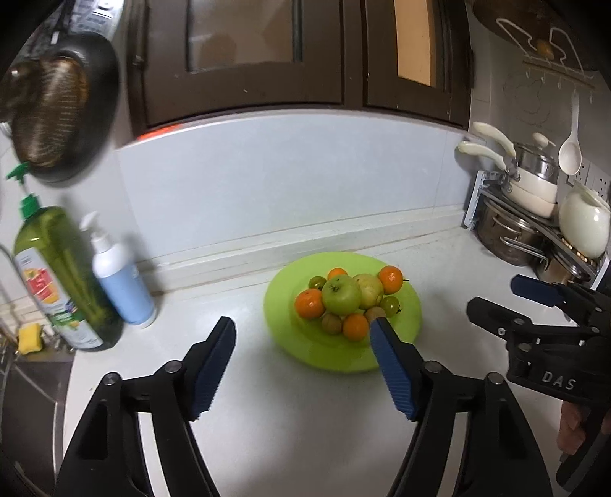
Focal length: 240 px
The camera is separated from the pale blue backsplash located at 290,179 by 0.34 meters.
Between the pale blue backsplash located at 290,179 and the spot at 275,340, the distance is 0.23 meters.
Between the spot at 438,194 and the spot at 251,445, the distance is 0.57 meters.
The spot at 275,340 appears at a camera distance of 0.27 meters.
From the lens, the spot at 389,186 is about 0.41 meters away.
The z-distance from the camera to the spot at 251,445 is 0.18 meters.
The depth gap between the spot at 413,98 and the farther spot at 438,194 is 0.09 meters.
